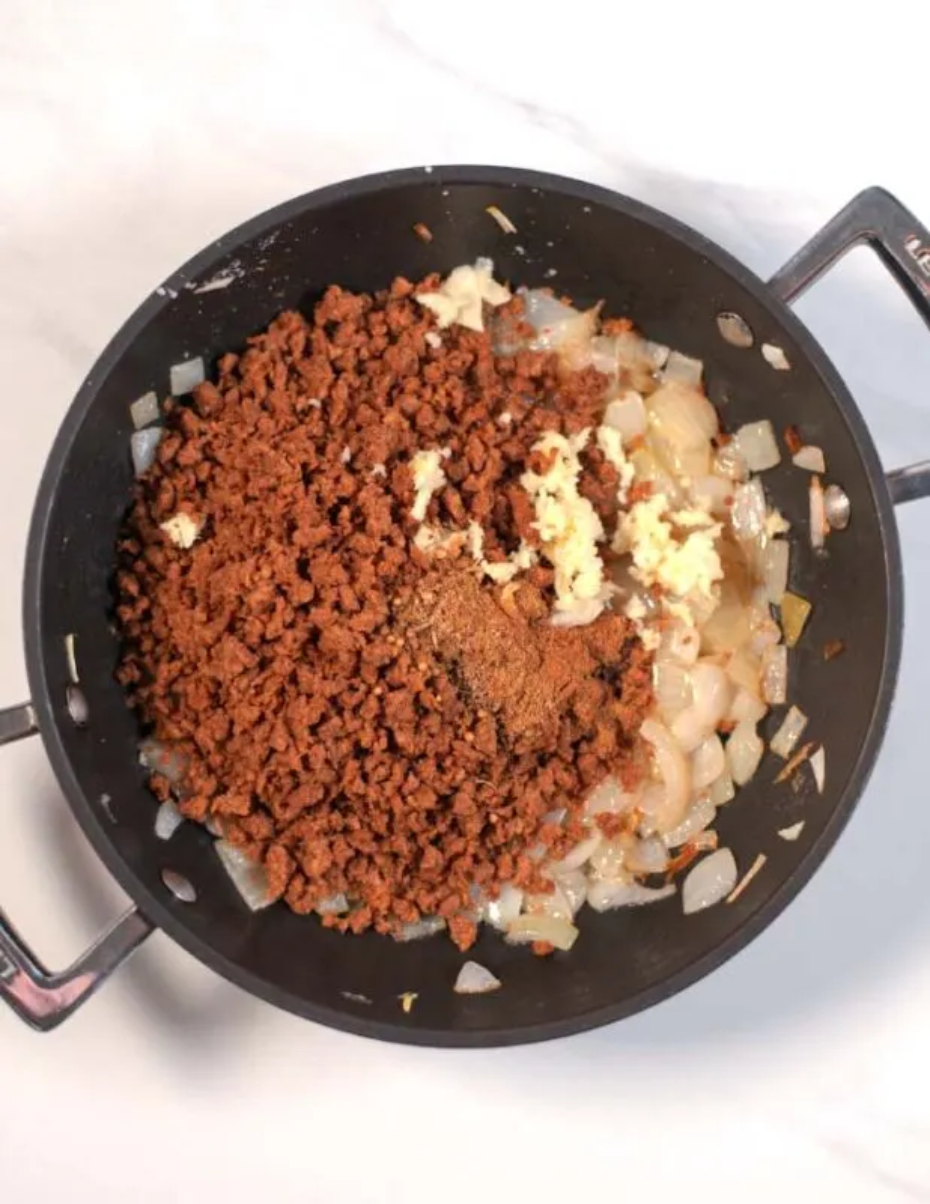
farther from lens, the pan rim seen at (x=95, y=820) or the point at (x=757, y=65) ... The point at (x=757, y=65).
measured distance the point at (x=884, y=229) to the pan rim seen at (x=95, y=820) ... 31.5 cm.
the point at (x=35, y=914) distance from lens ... 71.9 cm.
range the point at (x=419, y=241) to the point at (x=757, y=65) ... 15.5 cm.
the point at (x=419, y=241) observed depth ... 69.1 cm.
